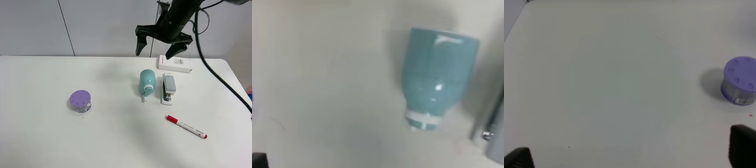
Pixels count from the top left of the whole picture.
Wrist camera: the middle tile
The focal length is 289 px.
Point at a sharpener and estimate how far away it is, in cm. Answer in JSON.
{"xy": [437, 75], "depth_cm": 22.0}
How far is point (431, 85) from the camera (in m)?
0.22
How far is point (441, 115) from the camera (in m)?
0.25
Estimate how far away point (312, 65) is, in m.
0.33
